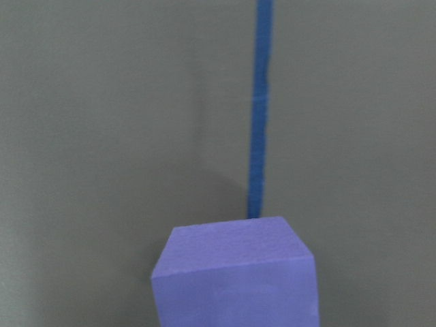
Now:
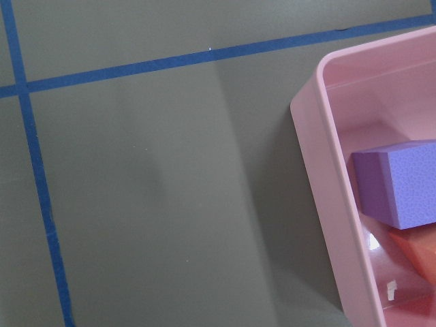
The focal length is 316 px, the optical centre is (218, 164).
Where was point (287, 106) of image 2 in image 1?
out of view
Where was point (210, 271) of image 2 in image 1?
out of view
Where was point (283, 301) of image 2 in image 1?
out of view
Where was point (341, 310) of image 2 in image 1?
out of view
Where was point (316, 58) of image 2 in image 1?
out of view
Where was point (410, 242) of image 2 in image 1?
out of view
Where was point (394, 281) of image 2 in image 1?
out of view
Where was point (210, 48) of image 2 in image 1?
out of view
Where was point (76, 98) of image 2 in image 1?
out of view
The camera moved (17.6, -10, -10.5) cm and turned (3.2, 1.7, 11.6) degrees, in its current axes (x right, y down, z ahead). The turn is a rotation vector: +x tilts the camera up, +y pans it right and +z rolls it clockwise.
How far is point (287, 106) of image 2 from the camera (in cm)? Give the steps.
Match in image 1: out of view, so can't triangulate
Depth ≈ 30.1 cm
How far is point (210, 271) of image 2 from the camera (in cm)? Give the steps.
Match in image 1: out of view, so can't triangulate
Depth ≈ 30.5 cm
